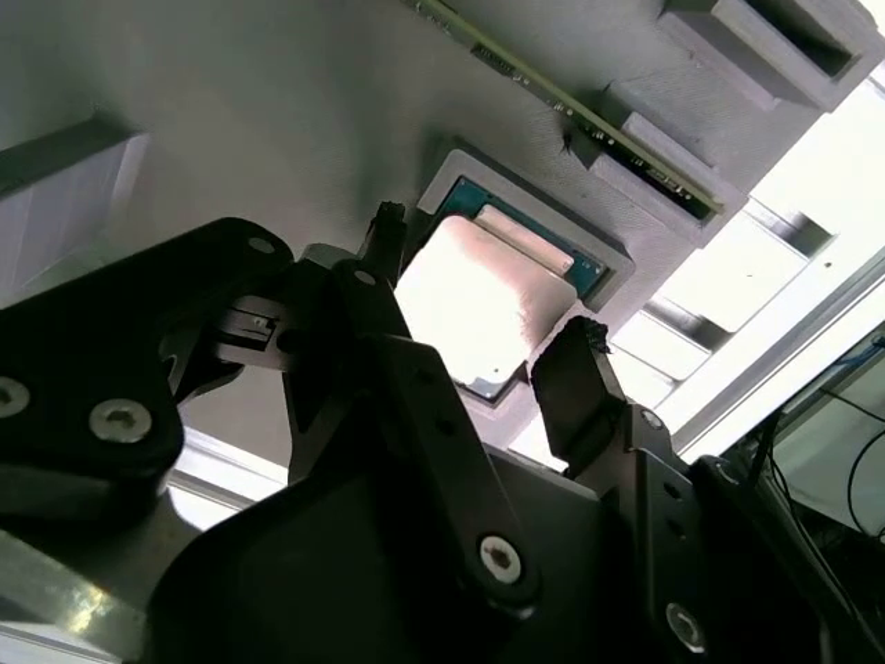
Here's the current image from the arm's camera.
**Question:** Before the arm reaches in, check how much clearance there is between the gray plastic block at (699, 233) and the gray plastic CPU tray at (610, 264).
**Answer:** 1.1 centimeters

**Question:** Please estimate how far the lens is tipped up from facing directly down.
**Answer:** 33 deg

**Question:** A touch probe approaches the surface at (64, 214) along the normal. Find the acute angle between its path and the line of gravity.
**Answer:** 89 deg

